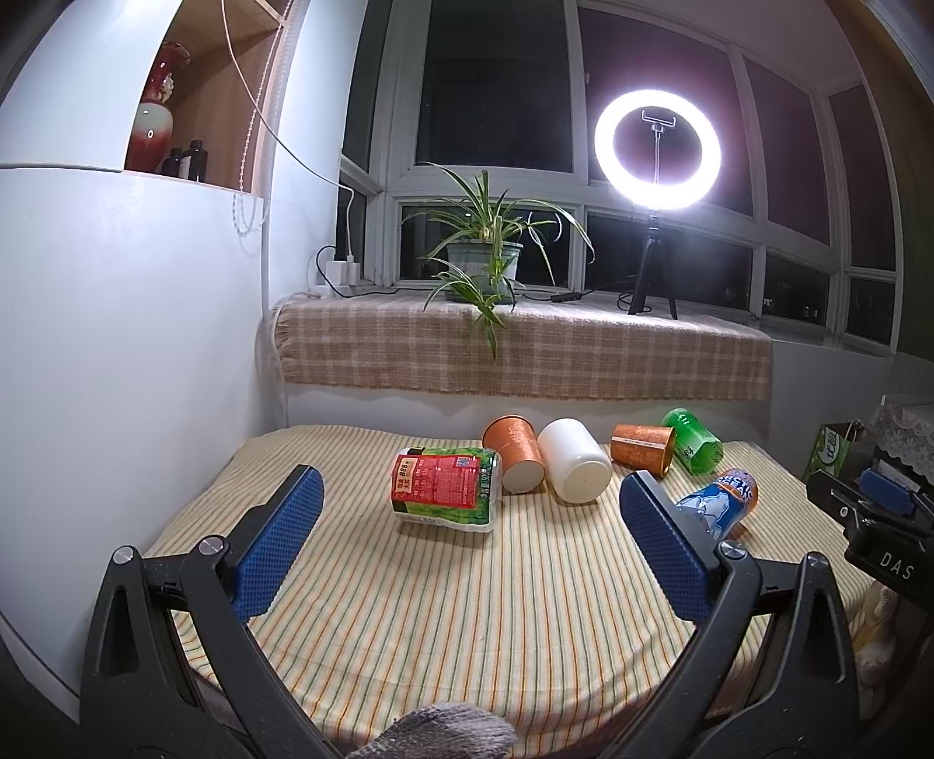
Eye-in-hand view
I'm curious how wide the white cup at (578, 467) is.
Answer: 6.9 centimetres
